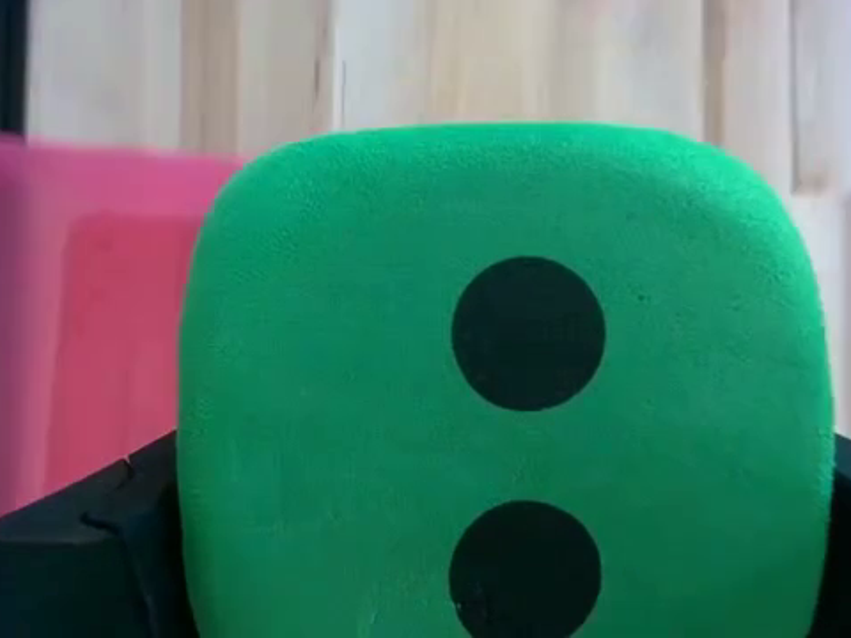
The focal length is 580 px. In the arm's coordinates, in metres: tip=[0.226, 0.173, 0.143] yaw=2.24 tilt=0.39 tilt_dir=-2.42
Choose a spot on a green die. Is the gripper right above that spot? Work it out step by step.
Green die: pixel (495, 374)
Going straight down, the gripper lands at: (494, 414)
Gap right in the image ≈ -0.003 m
Gap up in the image ≈ 0.010 m
Image right, in the arm's axes = (cos(yaw), sin(yaw)) = (cos(2.24), sin(2.24)) = (-0.620, 0.784)
Image up, in the arm's axes = (-sin(yaw), cos(yaw)) = (-0.784, -0.620)
Move = gap right × image right + gap up × image up = -0.003 × (-0.620, 0.784) + 0.010 × (-0.784, -0.620) = (-0.006, -0.009) m
Goal = tip + move = (0.226, 0.173) + (-0.006, -0.009) = (0.220, 0.164) m
Distance to move = √((-0.006)² + (-0.009)²) = 0.011 m
Lined up (within 0.02 m)? 0.011 < 0.02, so yes
